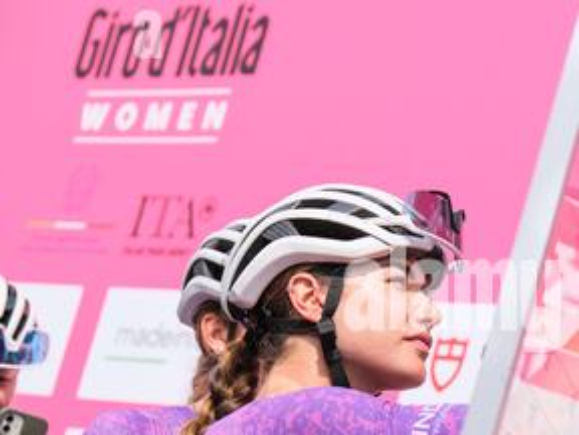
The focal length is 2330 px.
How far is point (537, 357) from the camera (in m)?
2.141
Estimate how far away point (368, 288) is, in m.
2.815
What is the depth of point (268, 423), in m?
2.614
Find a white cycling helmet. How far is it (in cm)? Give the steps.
Position in the image: (332, 242)
Endpoints: (222, 291), (451, 202)
Size in pixels = √((451 − 222)² + (291 − 202)²) = 246 px
Actual size ≈ 30.0 cm
Depth = focal length × actual size ÷ size in pixels = 2330 × 30.0 ÷ 246 = 284.1 cm
